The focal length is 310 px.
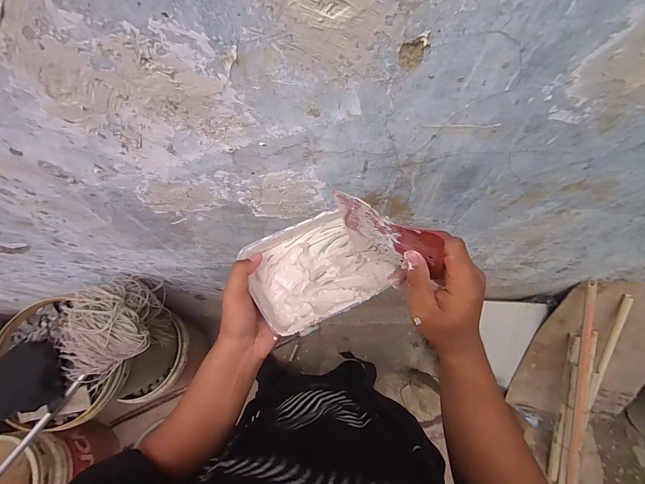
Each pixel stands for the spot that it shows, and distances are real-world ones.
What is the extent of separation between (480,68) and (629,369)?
1488mm

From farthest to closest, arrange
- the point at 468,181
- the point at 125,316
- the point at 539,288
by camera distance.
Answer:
the point at 539,288, the point at 125,316, the point at 468,181

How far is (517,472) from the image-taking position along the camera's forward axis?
1.089 ft

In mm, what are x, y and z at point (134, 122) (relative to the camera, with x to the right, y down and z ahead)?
(-205, -130, 343)

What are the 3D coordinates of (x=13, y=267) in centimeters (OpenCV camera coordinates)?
(-80.1, 6.7, 81.5)

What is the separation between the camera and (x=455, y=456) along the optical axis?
1.221 ft

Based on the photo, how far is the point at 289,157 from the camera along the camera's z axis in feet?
1.304

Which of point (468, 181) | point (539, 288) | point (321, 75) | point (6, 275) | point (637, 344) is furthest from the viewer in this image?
point (637, 344)

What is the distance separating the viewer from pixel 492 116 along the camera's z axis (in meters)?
0.338

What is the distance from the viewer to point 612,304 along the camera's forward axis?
998mm

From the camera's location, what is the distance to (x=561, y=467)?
1223 mm

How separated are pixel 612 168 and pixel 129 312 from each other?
929 millimetres

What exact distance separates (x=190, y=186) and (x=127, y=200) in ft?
0.390

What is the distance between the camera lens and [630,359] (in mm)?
1142

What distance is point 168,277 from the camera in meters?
0.878

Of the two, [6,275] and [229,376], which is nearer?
[229,376]

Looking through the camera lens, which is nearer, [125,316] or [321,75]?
[321,75]

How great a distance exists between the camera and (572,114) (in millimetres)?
336

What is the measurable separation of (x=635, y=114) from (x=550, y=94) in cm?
11.3

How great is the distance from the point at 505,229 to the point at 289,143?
1.524 feet

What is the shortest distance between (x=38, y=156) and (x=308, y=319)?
39.8 centimetres

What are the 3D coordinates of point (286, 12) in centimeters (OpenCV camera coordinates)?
(-2.8, -17.4, 23.8)
